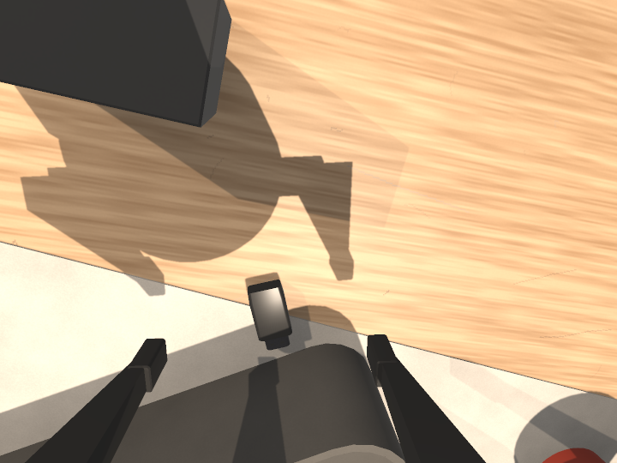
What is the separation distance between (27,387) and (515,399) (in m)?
0.26

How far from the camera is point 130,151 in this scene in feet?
0.58

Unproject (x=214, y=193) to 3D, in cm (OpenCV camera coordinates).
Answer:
(-4.1, -1.7, 18.7)

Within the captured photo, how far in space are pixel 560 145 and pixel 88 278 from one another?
8.92 inches

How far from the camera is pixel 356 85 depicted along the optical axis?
17.8cm

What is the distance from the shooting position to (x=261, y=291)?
0.20 meters

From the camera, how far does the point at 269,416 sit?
184 mm

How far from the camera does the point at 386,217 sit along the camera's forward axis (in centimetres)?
20.0

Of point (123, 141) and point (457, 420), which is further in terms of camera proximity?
point (457, 420)

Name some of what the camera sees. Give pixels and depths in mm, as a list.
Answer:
- box (120, 53): 115 mm
- plug (270, 314): 199 mm

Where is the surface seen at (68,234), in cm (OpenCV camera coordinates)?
(-10.5, 0.1, 18.5)

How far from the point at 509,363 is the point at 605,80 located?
0.500 feet

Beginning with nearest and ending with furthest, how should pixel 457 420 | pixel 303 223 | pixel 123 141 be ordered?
pixel 123 141
pixel 303 223
pixel 457 420

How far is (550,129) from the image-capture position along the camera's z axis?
0.640ft

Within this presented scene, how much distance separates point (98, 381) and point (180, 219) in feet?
0.32

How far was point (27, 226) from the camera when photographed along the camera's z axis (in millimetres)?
182

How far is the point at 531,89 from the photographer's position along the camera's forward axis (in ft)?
0.61

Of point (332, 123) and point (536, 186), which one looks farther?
point (536, 186)
